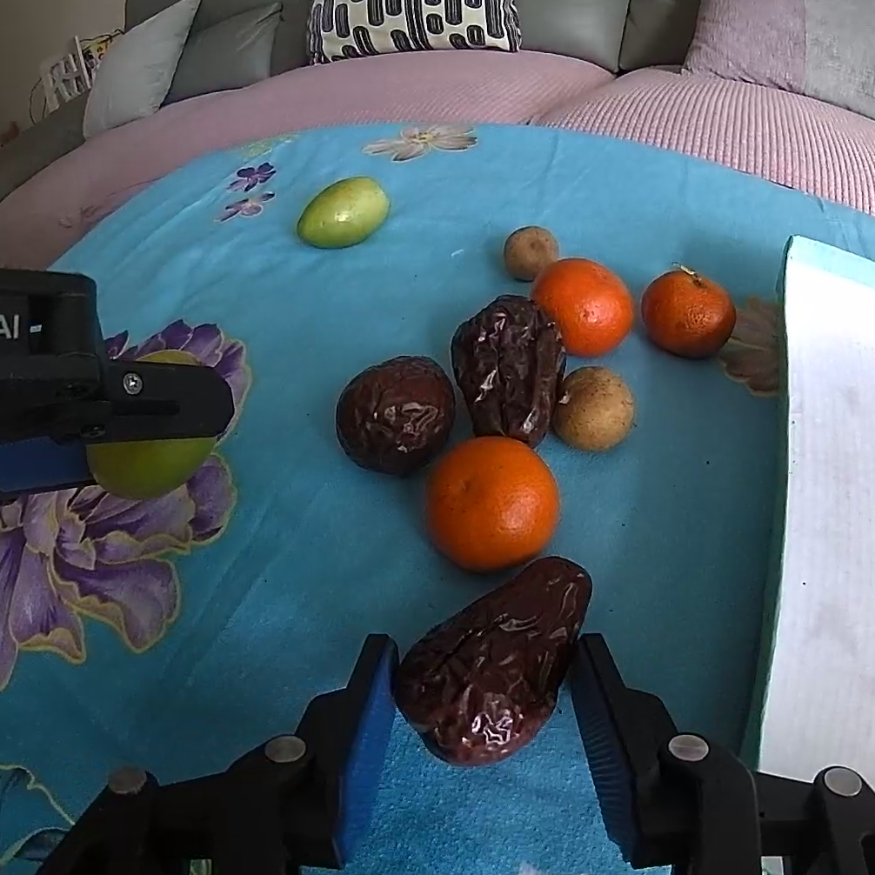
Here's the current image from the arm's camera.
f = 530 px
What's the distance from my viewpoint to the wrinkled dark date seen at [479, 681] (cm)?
About 11 centimetres.
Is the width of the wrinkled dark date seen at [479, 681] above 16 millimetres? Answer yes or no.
yes
